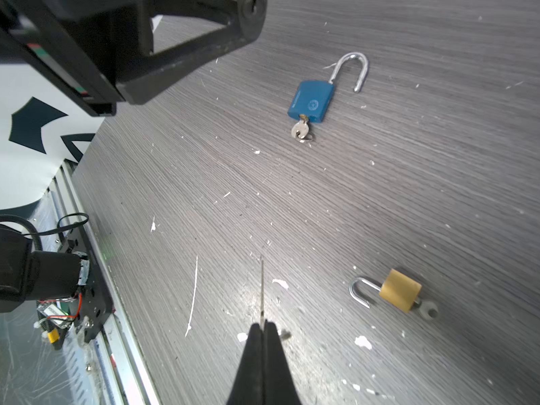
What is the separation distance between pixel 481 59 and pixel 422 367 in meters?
0.214

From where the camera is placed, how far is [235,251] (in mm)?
239

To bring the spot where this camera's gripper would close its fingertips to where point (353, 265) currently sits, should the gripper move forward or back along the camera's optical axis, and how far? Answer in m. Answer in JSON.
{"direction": "forward", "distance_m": 0.089}

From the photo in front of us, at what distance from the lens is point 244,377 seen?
2.54 inches

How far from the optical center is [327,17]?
26.1 cm

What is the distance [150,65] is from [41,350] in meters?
0.493

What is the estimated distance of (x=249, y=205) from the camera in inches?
9.64

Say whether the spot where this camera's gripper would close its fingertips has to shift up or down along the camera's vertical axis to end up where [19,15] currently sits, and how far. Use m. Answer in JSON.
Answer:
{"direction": "up", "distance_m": 0.108}

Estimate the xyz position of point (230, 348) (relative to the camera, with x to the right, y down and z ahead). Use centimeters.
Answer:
(-3.8, 13.0, 21.3)

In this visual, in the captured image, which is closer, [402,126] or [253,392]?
[253,392]

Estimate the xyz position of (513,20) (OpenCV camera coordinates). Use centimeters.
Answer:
(18.1, -12.7, 17.6)

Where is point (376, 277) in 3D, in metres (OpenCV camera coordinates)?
(0.080, 0.053, 0.174)

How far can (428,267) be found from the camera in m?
0.161

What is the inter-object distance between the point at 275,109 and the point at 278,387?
0.249 m

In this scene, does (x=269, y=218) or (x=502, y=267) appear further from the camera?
(x=269, y=218)

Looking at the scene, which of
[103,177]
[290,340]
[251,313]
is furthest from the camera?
[103,177]

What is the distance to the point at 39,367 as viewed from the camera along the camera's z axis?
347 millimetres

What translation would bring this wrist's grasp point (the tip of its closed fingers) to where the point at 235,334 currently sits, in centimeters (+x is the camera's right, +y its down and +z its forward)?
(-3.0, 6.7, 12.1)

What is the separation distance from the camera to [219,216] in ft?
0.855

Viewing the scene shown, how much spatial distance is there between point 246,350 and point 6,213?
0.738m

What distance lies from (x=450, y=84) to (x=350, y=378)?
0.224m

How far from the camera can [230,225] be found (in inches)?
9.85

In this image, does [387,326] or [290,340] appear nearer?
[387,326]

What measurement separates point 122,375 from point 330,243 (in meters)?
0.290

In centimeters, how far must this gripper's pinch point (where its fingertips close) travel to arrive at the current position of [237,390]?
3.4

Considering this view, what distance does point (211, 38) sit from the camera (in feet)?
0.386

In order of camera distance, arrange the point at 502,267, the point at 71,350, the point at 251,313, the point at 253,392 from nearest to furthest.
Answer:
the point at 253,392
the point at 502,267
the point at 251,313
the point at 71,350
